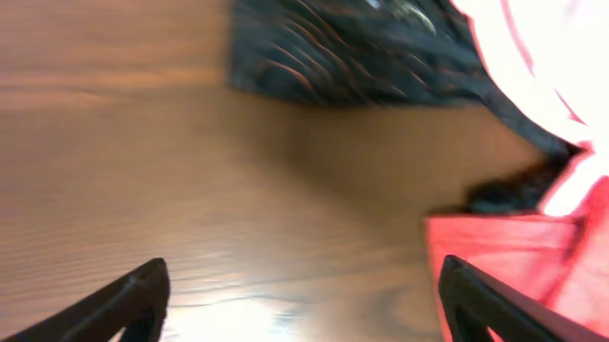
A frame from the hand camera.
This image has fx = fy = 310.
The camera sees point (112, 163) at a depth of twenty-two centimetres.
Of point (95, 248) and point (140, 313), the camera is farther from point (95, 248).
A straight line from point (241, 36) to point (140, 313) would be twenty-two centimetres long.
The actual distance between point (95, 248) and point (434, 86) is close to twenty-eight centimetres.
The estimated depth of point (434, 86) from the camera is twenty-five centimetres.
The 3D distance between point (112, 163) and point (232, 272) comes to twelve centimetres.
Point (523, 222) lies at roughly twenty-four centimetres from the camera.
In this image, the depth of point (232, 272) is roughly twenty-two centimetres.
